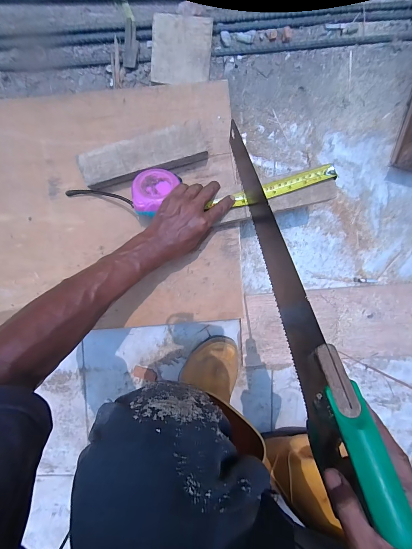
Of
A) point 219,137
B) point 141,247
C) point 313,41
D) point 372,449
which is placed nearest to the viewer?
point 372,449

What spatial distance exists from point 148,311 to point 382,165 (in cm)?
53.6

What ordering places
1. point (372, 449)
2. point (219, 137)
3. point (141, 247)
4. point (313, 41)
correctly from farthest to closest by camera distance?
point (313, 41)
point (219, 137)
point (141, 247)
point (372, 449)

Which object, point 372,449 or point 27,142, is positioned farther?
point 27,142

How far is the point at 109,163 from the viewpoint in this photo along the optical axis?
1.398 ft

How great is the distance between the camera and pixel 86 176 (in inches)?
16.78

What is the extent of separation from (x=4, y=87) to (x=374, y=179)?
0.736 m

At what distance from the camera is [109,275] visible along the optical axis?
1.085 ft

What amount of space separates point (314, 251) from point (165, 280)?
0.304 meters

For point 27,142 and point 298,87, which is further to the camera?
point 298,87

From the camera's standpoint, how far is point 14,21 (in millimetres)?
504

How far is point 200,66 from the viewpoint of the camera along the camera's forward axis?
19.24 inches

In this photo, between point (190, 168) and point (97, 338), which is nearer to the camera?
point (190, 168)

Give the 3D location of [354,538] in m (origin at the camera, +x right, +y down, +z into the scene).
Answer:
(0.110, 0.196, 0.199)

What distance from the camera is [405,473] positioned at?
21.1cm

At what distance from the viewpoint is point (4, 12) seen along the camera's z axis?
0.500m

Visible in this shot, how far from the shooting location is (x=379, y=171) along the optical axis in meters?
0.528

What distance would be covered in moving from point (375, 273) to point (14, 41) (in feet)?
2.737

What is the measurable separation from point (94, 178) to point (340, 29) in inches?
20.80

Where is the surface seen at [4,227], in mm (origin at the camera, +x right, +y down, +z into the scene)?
(-352, -82, 468)

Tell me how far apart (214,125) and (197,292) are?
288 mm

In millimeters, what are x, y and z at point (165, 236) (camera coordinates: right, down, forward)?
(-57, -53, 375)

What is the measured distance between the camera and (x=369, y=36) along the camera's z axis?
1.634 feet
